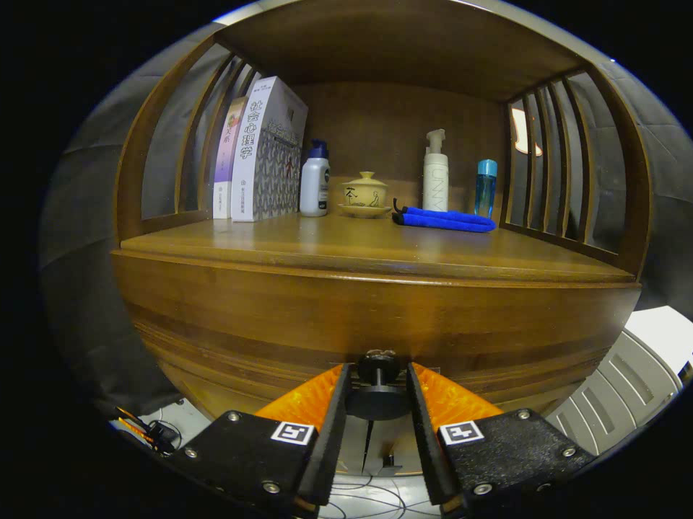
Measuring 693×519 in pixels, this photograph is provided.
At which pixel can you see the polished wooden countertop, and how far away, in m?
(357, 249), 0.149 m

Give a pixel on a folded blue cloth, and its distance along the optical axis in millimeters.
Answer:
(447, 220), 286 millimeters

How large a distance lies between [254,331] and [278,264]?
0.05 m

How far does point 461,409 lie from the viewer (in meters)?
0.07

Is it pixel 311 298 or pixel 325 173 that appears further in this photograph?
pixel 325 173

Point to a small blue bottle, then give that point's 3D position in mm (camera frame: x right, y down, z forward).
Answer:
(485, 187), at (227, -142, 329)

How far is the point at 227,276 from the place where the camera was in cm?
13.2

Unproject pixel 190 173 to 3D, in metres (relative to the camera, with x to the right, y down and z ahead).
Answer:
(-0.221, -0.138, 0.255)

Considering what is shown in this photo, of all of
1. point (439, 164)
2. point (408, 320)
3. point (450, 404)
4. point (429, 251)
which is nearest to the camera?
point (450, 404)

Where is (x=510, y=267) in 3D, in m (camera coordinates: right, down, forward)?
(0.096, 0.005, 0.115)

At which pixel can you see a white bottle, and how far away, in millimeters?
(315, 180), 327 millimeters

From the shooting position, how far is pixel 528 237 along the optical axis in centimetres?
29.3

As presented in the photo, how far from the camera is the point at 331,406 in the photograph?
3.31 inches

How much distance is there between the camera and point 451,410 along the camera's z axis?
7.1 centimetres

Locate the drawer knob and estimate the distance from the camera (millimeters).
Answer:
[377, 393], 98 millimeters

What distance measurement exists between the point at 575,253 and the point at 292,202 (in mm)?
447

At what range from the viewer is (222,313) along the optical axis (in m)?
0.14

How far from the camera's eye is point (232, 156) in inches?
11.47

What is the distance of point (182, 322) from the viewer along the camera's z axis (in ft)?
0.48

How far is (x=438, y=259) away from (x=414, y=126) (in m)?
0.42

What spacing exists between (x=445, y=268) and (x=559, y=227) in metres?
0.28

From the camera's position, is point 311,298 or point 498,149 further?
point 498,149

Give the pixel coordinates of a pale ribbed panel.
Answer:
(624, 390)
